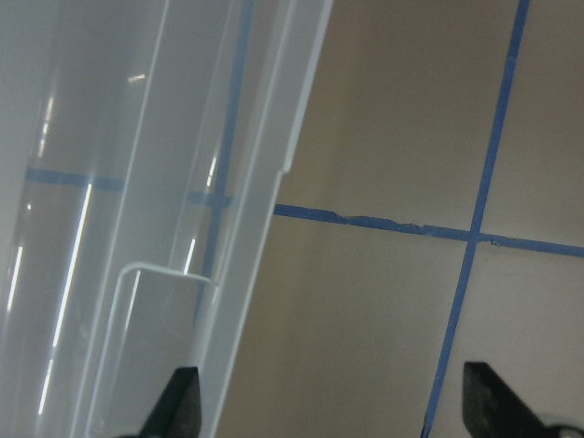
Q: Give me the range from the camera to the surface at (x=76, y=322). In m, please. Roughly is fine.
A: 0.37 metres
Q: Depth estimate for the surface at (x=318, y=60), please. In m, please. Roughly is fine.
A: 0.36 metres
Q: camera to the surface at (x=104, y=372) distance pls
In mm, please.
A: 379 millimetres
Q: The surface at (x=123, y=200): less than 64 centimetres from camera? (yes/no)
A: Yes
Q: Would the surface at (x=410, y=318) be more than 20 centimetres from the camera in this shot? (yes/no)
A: Yes
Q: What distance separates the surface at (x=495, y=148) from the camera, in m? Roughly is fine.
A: 0.39 metres
